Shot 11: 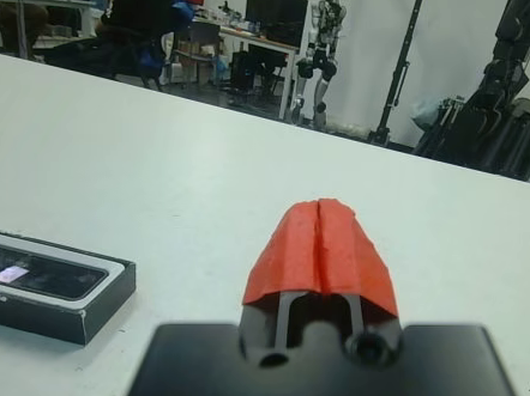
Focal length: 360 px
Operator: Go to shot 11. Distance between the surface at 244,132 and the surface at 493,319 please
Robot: around 0.42 metres
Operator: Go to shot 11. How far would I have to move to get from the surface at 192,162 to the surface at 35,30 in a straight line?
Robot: around 3.14 metres
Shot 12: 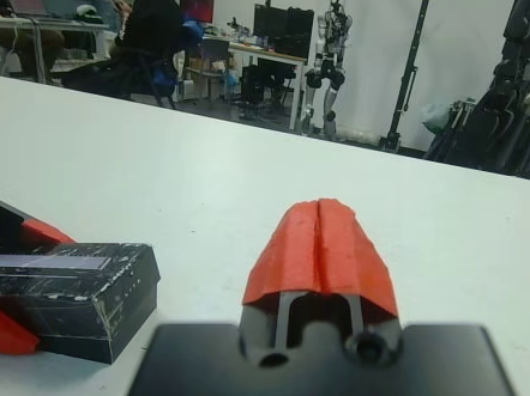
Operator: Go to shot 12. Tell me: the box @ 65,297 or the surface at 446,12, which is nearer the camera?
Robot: the box @ 65,297
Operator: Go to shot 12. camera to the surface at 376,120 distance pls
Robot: around 2.90 metres
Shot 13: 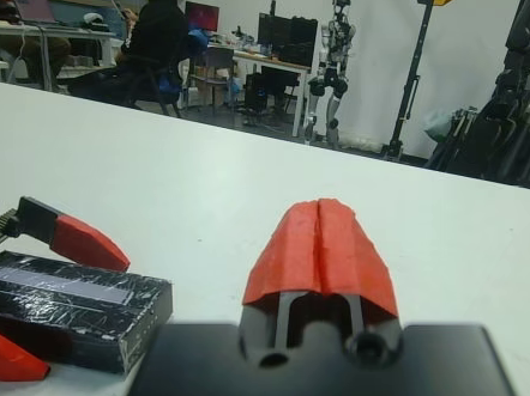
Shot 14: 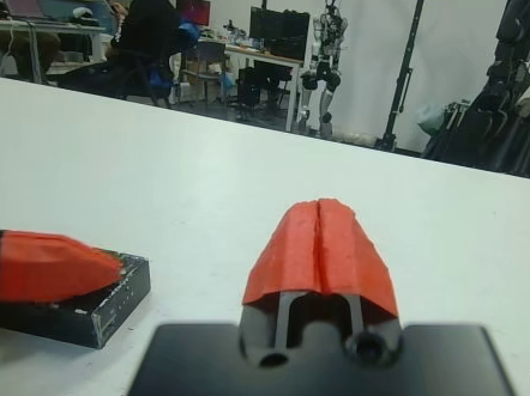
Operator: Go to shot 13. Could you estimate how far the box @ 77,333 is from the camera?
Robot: around 0.18 metres
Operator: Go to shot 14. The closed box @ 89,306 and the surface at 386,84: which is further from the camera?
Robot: the surface at 386,84
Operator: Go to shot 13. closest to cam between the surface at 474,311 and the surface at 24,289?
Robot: the surface at 24,289
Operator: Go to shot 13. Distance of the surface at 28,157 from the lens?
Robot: around 0.45 metres
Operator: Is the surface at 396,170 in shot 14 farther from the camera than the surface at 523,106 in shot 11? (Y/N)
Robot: N
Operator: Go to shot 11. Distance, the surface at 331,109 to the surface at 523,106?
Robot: around 1.40 metres
